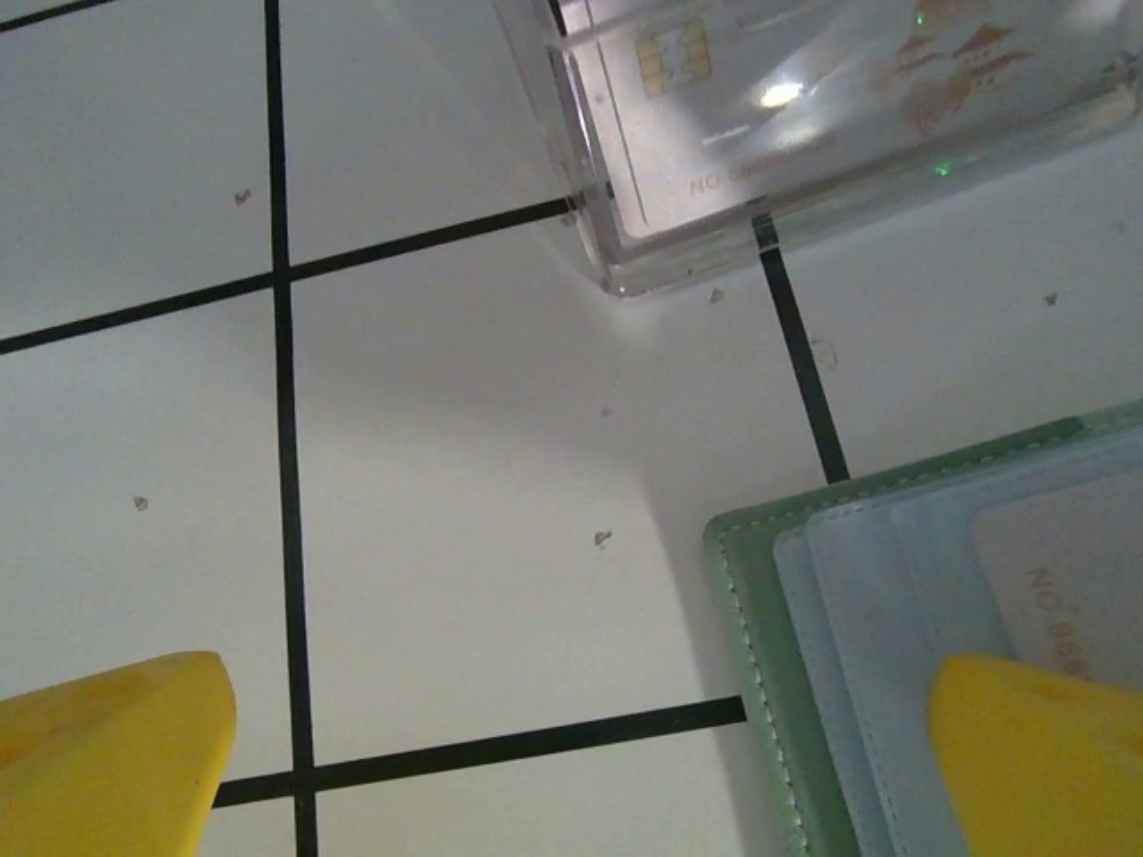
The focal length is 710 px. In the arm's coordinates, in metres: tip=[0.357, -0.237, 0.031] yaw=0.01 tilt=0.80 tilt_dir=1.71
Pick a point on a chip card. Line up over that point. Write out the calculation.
Chip card: pixel (715, 108)
Spot straight below the gripper: (596, 686)
Error right in the picture ≈ 0.024 m
Error up in the picture ≈ 0.091 m
Picture right, in the arm's axes = (cos(yaw), sin(yaw)) = (cos(0.01), sin(0.01)) = (1.000, 0.010)
Picture up, in the arm's axes = (-sin(yaw), cos(yaw)) = (-0.010, 1.000)
Move = error right × picture right + error up × picture up = 0.024 × (1.000, 0.010) + 0.091 × (-0.010, 1.000) = (0.023, 0.091) m
New position = tip + move = (0.357, -0.237) + (0.023, 0.091) = (0.380, -0.146) m
Distance to move = √(0.023² + 0.091²) = 0.094 m
Already lined up (within 0.02 m)? 0.094 ≥ 0.02, so no
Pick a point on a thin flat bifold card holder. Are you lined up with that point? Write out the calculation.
Thin flat bifold card holder: pixel (759, 659)
Spot straight below the gripper: (596, 686)
Error right in the picture ≈ 0.027 m
Error up in the picture ≈ 0.005 m
Picture right, in the arm's axes = (cos(yaw), sin(yaw)) = (cos(0.01), sin(0.01)) = (1.000, 0.010)
Picture up, in the arm's axes = (-sin(yaw), cos(yaw)) = (-0.010, 1.000)
Move = error right × picture right + error up × picture up = 0.027 × (1.000, 0.010) + 0.005 × (-0.010, 1.000) = (0.027, 0.005) m
New position = tip + move = (0.357, -0.237) + (0.027, 0.005) = (0.384, -0.232) m
Distance to move = √(0.027² + 0.005²) = 0.027 m
Lined up (within 0.02 m)? 0.027 ≥ 0.02, so no
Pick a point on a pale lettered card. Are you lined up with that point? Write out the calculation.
Pale lettered card: pixel (1072, 572)
Spot straight below the gripper: (596, 686)
Error right in the picture ≈ 0.070 m
Error up in the picture ≈ 0.016 m
Picture right, in the arm's axes = (cos(yaw), sin(yaw)) = (cos(0.01), sin(0.01)) = (1.000, 0.010)
Picture up, in the arm's axes = (-sin(yaw), cos(yaw)) = (-0.010, 1.000)
Move = error right × picture right + error up × picture up = 0.070 × (1.000, 0.010) + 0.016 × (-0.010, 1.000) = (0.070, 0.017) m
New position = tip + move = (0.357, -0.237) + (0.070, 0.017) = (0.427, -0.220) m
Distance to move = √(0.070² + 0.017²) = 0.072 m
Lined up (within 0.02 m)? 0.072 ≥ 0.02, so no
